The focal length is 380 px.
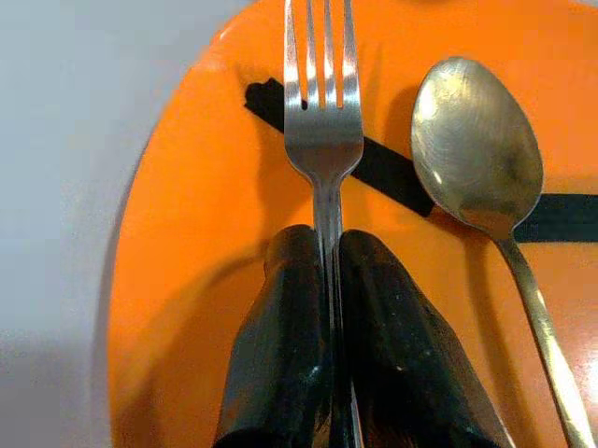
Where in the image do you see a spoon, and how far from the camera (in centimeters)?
(477,141), 12.7 centimeters

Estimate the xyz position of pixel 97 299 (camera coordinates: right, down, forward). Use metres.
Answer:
(-0.060, 0.024, 0.112)

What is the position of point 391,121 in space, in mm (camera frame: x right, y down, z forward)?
(31, -33, 128)

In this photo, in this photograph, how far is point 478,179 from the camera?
12.1 centimetres

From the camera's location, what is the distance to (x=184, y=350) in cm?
9.9

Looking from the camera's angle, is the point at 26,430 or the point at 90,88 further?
the point at 90,88

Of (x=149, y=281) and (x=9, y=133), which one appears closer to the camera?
(x=149, y=281)

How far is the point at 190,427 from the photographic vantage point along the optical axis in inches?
3.58

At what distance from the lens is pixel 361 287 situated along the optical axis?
72mm

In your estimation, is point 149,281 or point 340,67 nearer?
point 149,281

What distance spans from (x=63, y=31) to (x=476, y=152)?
18.8cm

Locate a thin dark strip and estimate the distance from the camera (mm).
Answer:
(388, 170), 122 mm

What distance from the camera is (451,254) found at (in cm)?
11.3

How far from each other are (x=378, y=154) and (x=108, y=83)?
0.12 meters

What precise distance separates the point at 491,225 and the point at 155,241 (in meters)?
0.10

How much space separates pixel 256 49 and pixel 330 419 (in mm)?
123

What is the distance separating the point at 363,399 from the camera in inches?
2.65

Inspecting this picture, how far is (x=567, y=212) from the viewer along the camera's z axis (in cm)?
11.5

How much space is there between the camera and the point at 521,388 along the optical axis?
0.317 feet
